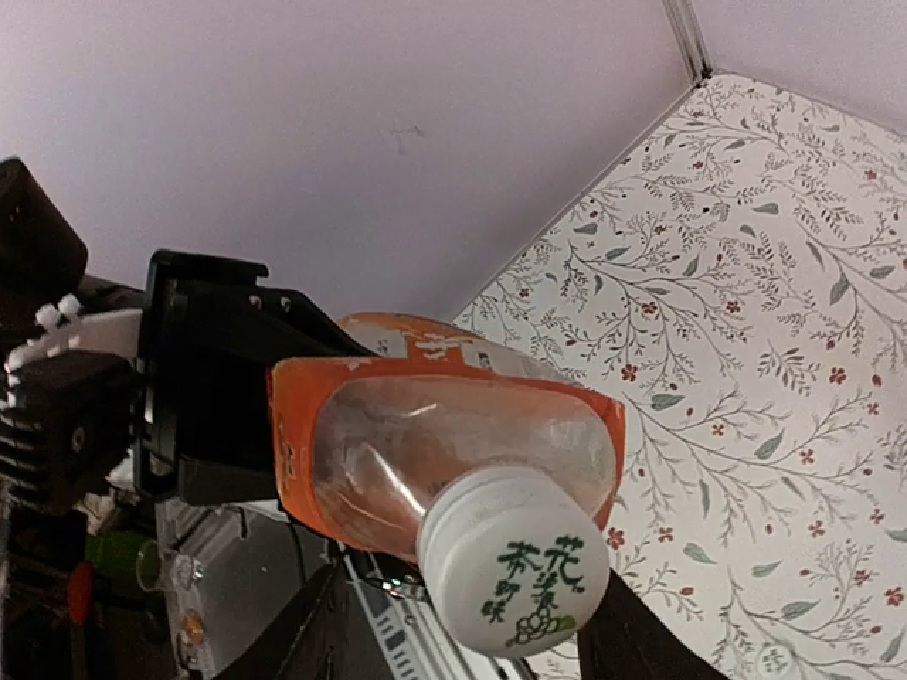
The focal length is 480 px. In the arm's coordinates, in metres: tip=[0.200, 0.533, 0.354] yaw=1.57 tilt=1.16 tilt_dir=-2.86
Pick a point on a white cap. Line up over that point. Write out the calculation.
White cap: pixel (515, 565)
Spot straight below the gripper: (687, 603)
Error right in the picture ≈ 0.024 m, after correcting for the viewing angle (in raw pixels, the point is left of the landing spot)
Error up in the picture ≈ -0.001 m
Picture right, in the arm's axes = (cos(yaw), sin(yaw)) = (cos(1.57), sin(1.57)) = (0.001, 1.000)
Picture up, in the arm's axes = (-sin(yaw), cos(yaw)) = (-1.000, 0.001)
Move = error right × picture right + error up × picture up = 0.024 × (0.001, 1.000) + (-0.001) × (-1.000, 0.001) = (0.001, 0.024) m
Target = tip + move = (0.200, 0.533) + (0.001, 0.024) = (0.201, 0.557) m
Length of the move = √(0.001² + 0.024²) = 0.024 m
Lined up before the move (within 0.02 m)? 0.024 ≥ 0.02, so no
